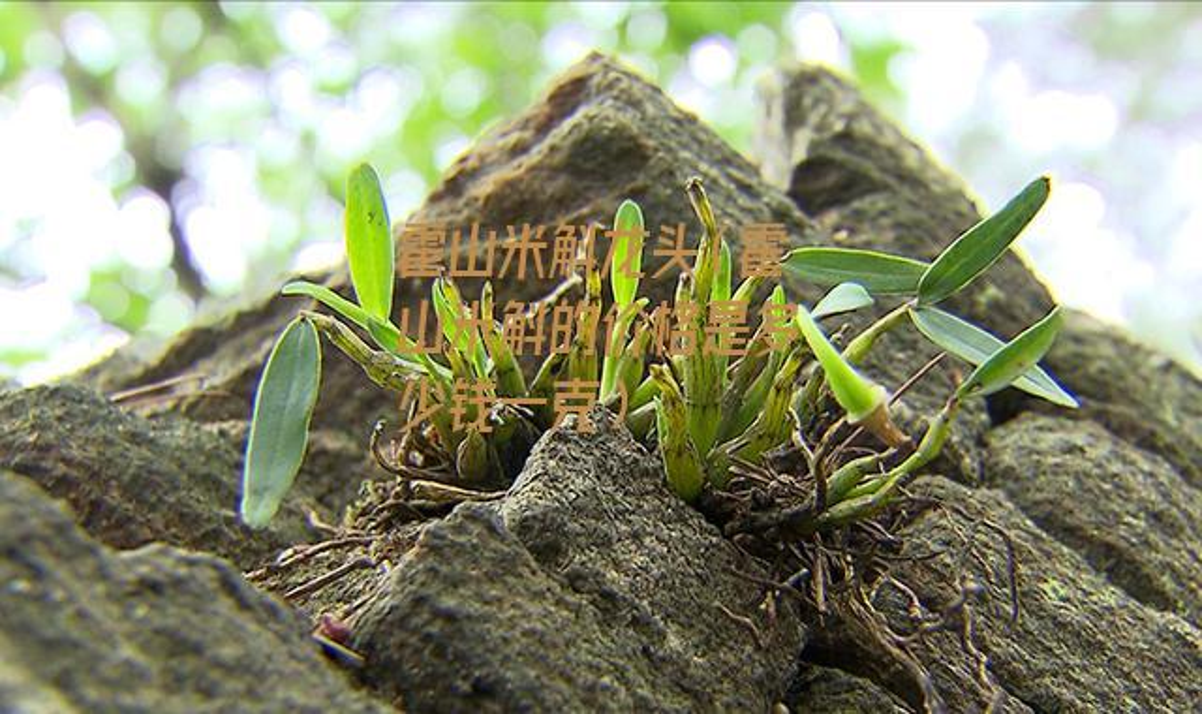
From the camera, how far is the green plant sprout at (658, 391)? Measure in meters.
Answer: Depth: 0.294 m.
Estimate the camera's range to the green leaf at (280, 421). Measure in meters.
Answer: It's about 0.255 m away.
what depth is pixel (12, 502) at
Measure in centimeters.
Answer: That's 21.6 cm.
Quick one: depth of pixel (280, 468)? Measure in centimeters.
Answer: I'd say 24.9 cm.
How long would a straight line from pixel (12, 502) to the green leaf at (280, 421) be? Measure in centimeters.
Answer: My estimate is 4.9 cm.
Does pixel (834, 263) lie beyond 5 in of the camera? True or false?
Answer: true
